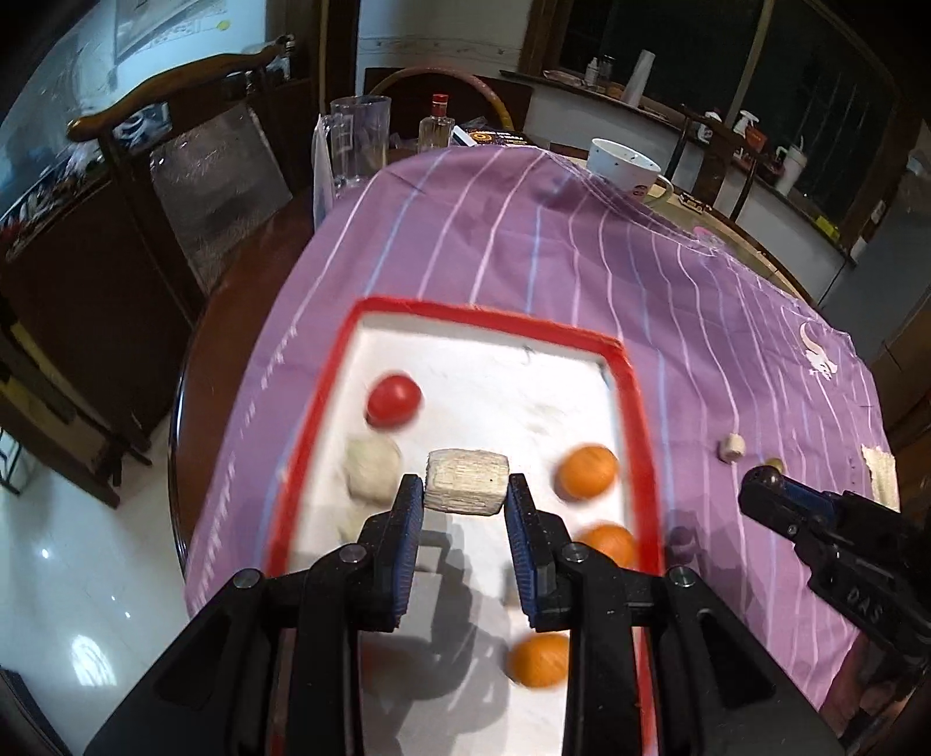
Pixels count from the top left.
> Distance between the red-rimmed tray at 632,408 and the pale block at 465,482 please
It comes to 0.163 m.
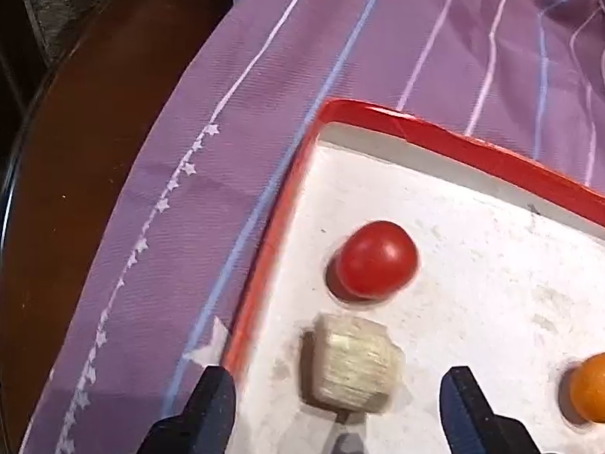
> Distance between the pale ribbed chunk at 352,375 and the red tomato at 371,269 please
It comes to 0.045 m.
